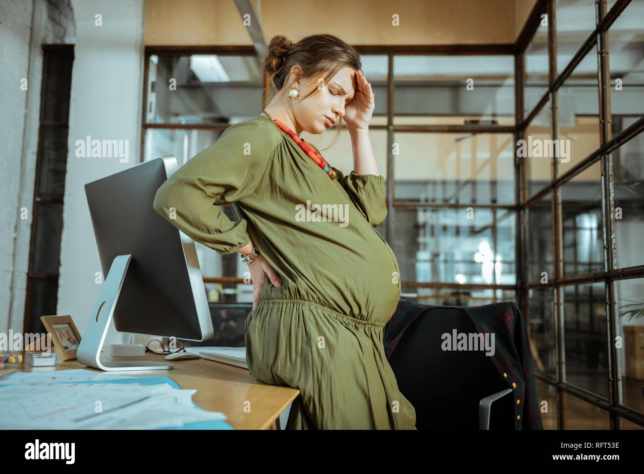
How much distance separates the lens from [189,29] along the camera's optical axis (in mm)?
4164

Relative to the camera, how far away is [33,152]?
13.7 feet

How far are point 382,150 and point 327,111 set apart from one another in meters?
3.04

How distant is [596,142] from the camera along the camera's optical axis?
241 cm

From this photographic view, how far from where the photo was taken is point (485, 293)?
379 centimetres

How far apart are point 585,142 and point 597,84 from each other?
31 cm

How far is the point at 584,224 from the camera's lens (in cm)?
259

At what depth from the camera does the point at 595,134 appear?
2.42m

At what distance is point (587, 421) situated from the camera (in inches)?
99.7

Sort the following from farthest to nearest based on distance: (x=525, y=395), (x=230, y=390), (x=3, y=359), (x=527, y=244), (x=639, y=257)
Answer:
(x=527, y=244)
(x=639, y=257)
(x=525, y=395)
(x=3, y=359)
(x=230, y=390)

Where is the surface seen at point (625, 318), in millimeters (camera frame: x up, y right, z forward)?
(-348, 1297, 2102)

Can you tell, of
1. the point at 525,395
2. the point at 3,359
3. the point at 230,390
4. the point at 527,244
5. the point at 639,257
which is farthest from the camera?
the point at 527,244

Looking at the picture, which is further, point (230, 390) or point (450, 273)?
point (450, 273)

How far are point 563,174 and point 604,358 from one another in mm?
1122

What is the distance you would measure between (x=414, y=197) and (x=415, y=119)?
0.64 m

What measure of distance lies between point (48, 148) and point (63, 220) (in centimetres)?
73

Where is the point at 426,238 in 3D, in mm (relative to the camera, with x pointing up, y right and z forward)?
(-14, 824, 3893)

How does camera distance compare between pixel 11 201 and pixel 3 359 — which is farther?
pixel 11 201

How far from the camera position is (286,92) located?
104 cm

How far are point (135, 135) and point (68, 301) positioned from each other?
141cm

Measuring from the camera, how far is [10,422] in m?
0.59

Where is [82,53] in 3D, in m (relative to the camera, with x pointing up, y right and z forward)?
(1.47, -1.91, 3.94)
